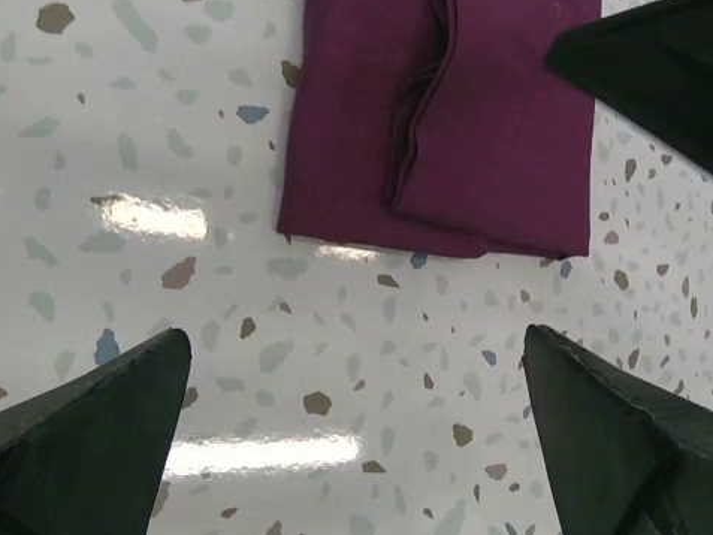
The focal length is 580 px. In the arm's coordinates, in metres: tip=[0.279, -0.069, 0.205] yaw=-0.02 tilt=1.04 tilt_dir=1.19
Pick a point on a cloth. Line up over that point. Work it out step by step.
Cloth: pixel (437, 142)
Going straight down, the gripper lands at: (184, 312)
Offset right in the picture: about 0.148 m
Offset up in the picture: about 0.108 m
Picture right, in the arm's axes = (cos(yaw), sin(yaw)) = (cos(-0.02), sin(-0.02)) = (1.000, -0.020)
Picture up, in the arm's axes = (-sin(yaw), cos(yaw)) = (0.020, 1.000)
Move = offset right * picture right + offset up * picture up = 0.148 * (1.000, -0.020) + 0.108 * (0.020, 1.000) = (0.150, 0.105) m
Goal = tip + move = (0.279, -0.069) + (0.150, 0.105) = (0.429, 0.036) m
Distance to move = sqrt(0.150^2 + 0.105^2) = 0.183 m
Lined up already (within 0.02 m)? 0.183 >= 0.02, so no
